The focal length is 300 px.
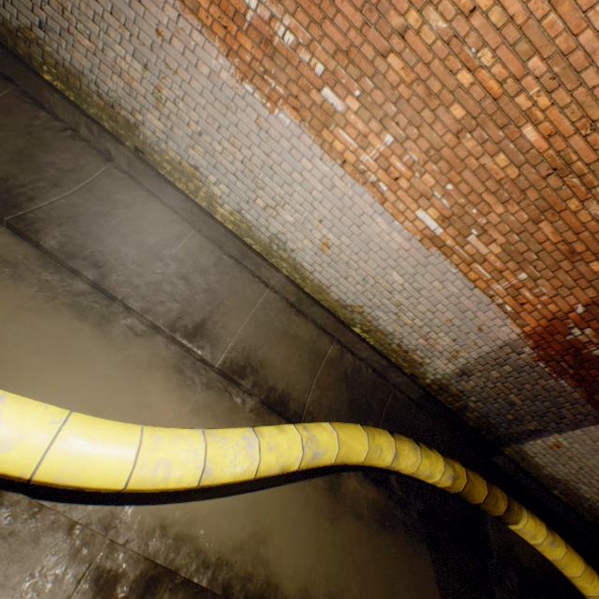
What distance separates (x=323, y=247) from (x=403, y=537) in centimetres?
382

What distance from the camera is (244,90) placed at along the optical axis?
3122 mm

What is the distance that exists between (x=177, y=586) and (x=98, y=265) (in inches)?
116

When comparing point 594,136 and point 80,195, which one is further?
point 80,195

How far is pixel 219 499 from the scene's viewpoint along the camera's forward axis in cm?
278

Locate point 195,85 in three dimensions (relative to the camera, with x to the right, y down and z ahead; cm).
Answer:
(-111, -229, 321)

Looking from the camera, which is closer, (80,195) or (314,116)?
(314,116)

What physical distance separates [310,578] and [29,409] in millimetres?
2846

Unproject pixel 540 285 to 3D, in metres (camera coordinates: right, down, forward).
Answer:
(2.78, -0.16, 3.46)

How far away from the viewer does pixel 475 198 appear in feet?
10.2

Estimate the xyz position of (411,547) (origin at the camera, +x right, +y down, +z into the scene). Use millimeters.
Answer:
(1407, 3121, 3786)

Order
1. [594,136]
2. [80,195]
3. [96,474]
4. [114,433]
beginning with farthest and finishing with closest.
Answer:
[80,195]
[594,136]
[114,433]
[96,474]

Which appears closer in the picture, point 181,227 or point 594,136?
point 594,136

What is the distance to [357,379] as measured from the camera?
4516 millimetres

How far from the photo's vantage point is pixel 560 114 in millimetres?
2393

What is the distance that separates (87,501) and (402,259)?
3.79 metres

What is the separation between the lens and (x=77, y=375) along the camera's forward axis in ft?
8.72

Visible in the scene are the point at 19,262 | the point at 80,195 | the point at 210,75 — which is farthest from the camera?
the point at 80,195

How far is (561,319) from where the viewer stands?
3.64 metres

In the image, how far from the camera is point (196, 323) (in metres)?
3.56

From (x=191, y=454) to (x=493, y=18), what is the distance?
3.84 m

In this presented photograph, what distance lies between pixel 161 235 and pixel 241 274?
1.10m

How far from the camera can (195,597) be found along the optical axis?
220cm
